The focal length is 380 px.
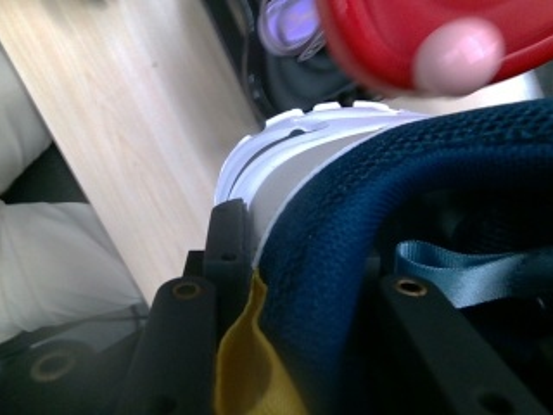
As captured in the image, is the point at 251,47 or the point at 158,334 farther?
the point at 251,47

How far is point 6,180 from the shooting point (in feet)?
1.819

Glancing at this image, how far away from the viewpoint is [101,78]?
1.437 ft

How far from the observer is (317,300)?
0.071m

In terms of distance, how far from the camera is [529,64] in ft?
0.574

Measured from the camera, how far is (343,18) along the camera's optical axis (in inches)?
6.89

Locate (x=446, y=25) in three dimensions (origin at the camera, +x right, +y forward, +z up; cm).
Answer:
(7.0, 16.2, 7.6)

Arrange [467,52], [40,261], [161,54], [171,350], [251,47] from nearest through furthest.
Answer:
[171,350] → [467,52] → [251,47] → [161,54] → [40,261]

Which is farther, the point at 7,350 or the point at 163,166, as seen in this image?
the point at 7,350

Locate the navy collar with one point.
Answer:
(429,199)

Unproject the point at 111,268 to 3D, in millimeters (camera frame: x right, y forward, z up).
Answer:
(-242, 530, -90)

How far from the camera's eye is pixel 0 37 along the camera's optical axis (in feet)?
1.336

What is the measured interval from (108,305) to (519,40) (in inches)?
21.72

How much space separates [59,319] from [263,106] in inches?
17.02

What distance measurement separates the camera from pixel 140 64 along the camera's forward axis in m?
0.447

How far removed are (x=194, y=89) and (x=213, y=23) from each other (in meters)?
0.083

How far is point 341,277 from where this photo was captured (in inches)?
2.85

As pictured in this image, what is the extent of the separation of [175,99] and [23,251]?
31.4cm
